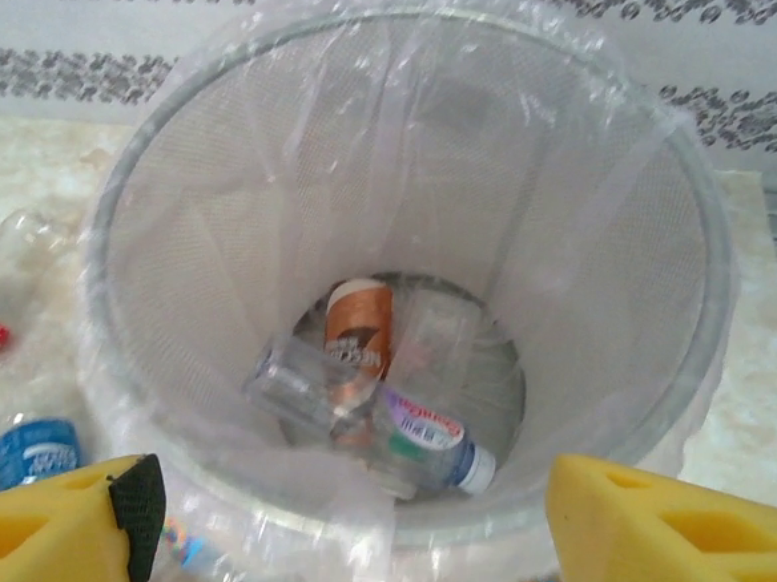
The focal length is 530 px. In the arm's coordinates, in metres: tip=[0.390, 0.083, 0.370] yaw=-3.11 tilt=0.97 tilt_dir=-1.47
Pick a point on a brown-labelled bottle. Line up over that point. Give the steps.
Brown-labelled bottle: pixel (358, 331)
Going straight down, the gripper lands at: (378, 520)
Error right in the picture ≈ -0.025 m
Error up in the picture ≈ 0.166 m
Picture right, in the arm's axes = (cos(yaw), sin(yaw)) = (cos(-3.11), sin(-3.11)) = (-1.000, -0.032)
Picture up, in the arm's axes = (-sin(yaw), cos(yaw)) = (0.032, -1.000)
Move = error right × picture right + error up × picture up = -0.025 × (-1.000, -0.032) + 0.166 × (0.032, -1.000) = (0.030, -0.165) m
Target = tip + move = (0.390, 0.083) + (0.030, -0.165) = (0.420, -0.082) m
Distance to move = √(0.030² + (-0.165)²) = 0.168 m
Already lined up (within 0.02 m)? 0.168 ≥ 0.02, so no
